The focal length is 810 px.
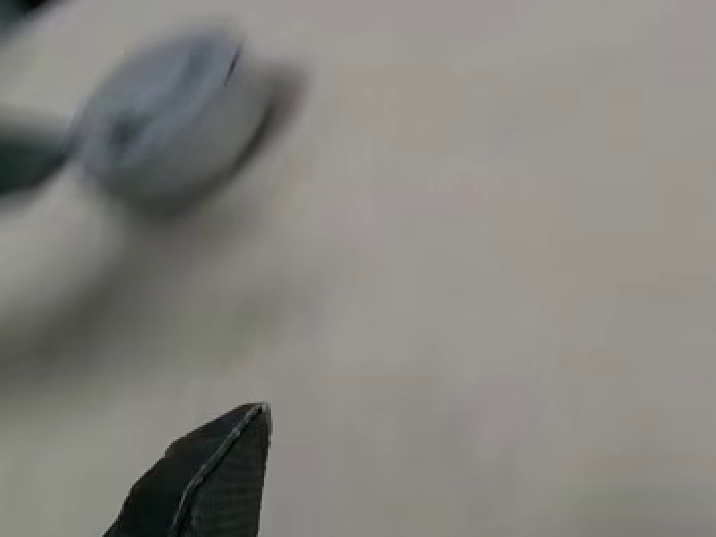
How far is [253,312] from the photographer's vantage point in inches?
10.46

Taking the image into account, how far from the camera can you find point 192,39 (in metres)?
0.365

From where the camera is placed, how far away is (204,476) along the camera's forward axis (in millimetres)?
83

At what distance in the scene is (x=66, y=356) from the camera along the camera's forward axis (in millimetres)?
300

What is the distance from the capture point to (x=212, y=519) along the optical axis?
8.1cm

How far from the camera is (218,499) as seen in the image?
84 mm

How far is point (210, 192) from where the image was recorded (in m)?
0.336

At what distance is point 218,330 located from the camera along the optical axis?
0.876 feet

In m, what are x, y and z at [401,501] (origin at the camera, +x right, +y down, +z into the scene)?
(0.010, 0.053, 0.181)

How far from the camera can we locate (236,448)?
0.301 feet
